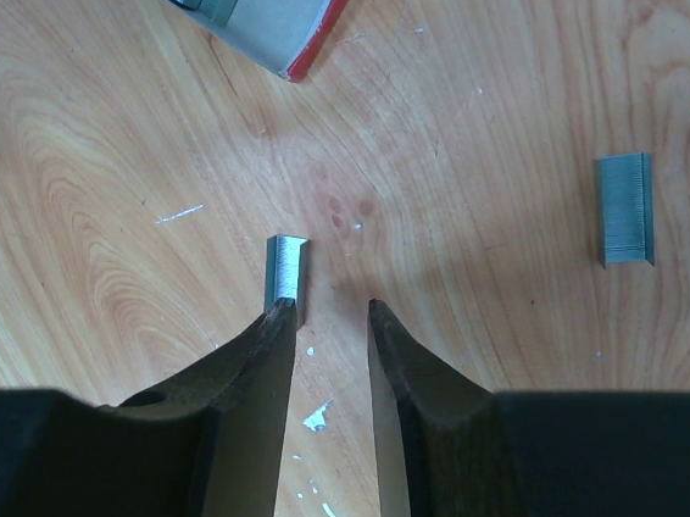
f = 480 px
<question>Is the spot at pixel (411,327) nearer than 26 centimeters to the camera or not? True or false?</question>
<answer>true</answer>
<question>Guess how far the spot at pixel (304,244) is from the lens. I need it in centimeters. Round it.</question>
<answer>16</answer>
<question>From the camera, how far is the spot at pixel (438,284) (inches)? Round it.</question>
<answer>6</answer>
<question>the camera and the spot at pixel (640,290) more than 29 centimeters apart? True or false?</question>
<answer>false</answer>
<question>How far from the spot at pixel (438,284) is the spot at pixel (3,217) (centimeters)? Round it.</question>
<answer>19</answer>
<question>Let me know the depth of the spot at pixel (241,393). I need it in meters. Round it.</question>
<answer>0.08</answer>
